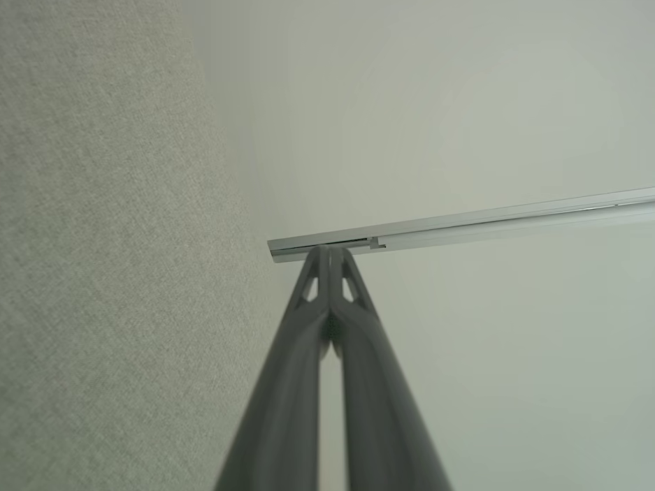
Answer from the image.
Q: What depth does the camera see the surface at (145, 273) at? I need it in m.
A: 0.216m.
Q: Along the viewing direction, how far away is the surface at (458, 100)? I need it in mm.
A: 603mm.
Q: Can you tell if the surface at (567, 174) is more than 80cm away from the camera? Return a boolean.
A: False
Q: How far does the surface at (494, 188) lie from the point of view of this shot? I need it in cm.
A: 67.2cm.
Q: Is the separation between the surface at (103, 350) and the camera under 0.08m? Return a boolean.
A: False
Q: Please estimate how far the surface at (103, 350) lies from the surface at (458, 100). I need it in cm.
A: 63.7cm.
